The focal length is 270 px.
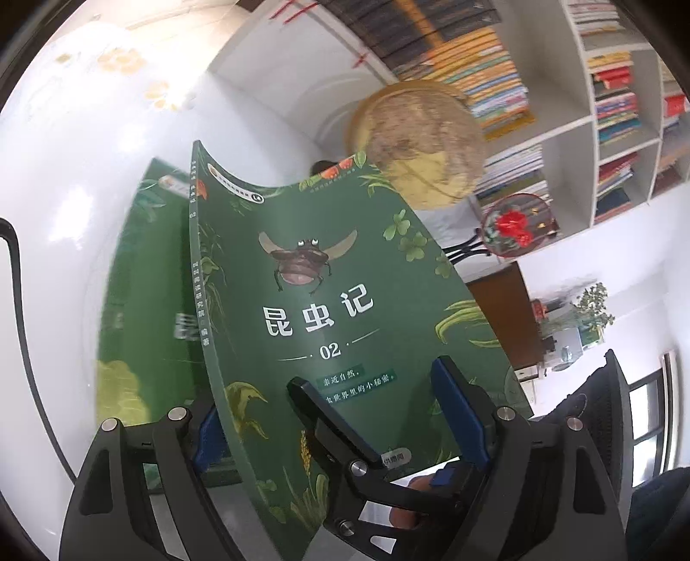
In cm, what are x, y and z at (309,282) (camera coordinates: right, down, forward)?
(-2.1, -0.3, 16.8)

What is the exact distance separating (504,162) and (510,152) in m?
0.082

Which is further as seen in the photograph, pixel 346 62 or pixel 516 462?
pixel 346 62

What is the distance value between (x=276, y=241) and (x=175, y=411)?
132 mm

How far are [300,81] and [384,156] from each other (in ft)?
0.666

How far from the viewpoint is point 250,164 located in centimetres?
29.2

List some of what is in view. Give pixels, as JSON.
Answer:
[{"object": "white table", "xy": [64, 207]}, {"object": "white bookshelf", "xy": [556, 143]}]

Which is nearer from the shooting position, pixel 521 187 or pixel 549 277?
pixel 521 187

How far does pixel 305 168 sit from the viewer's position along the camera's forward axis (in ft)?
1.258

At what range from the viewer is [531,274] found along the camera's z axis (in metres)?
0.902

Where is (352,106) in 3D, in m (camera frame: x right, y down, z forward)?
(0.018, -0.303, 0.369)

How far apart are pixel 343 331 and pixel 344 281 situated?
0.105ft

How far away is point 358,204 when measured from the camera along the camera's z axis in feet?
0.622

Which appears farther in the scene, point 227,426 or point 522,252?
point 522,252

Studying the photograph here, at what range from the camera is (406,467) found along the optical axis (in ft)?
0.362

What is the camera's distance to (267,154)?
32.2 centimetres

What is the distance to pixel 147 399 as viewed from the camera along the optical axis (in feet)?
0.340

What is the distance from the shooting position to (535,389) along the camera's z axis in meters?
1.488
